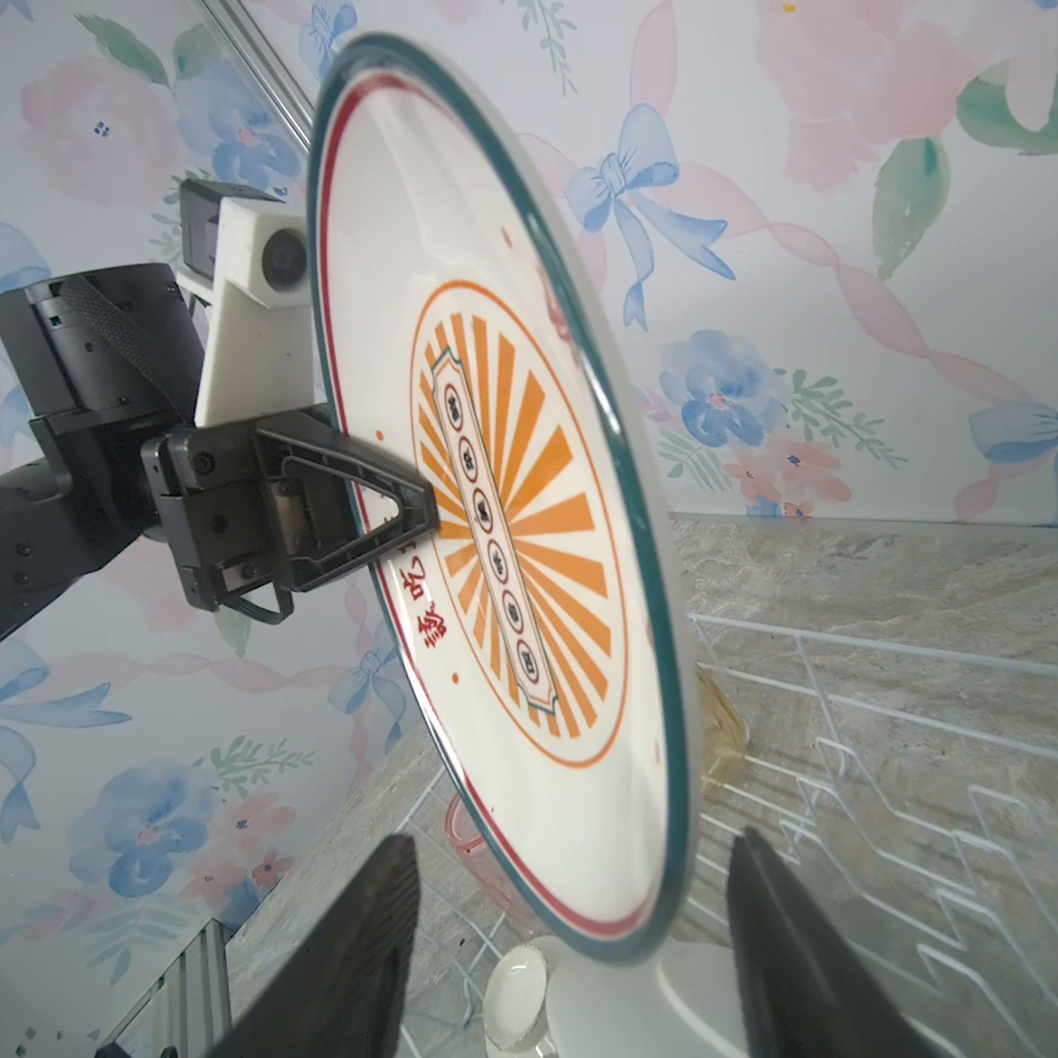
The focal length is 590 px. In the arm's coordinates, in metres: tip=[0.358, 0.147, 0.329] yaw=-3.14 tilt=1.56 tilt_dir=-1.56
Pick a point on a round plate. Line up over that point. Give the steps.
Round plate: at (473, 365)
Where the gripper would land: (637, 944)
Error right in the image ≈ 0.009 m (as if seen from straight overhead; perspective puts the point's pixel left of the landing spot)
Error up in the image ≈ 0.089 m
Image right, in the arm's axes = (cos(yaw), sin(yaw)) = (cos(-3.14), sin(-3.14)) = (-1.000, -0.002)
Image up, in the arm's axes = (-sin(yaw), cos(yaw)) = (0.002, -1.000)
Move = error right × image right + error up × image up = 0.009 × (-1.000, -0.002) + 0.089 × (0.002, -1.000) = (-0.009, -0.089) m
Target = tip + move = (0.358, 0.147) + (-0.009, -0.089) = (0.349, 0.058) m
Distance to move = √((-0.009)² + (-0.089)²) = 0.089 m
Lined up before the move (within 0.02 m)? 0.089 ≥ 0.02, so no
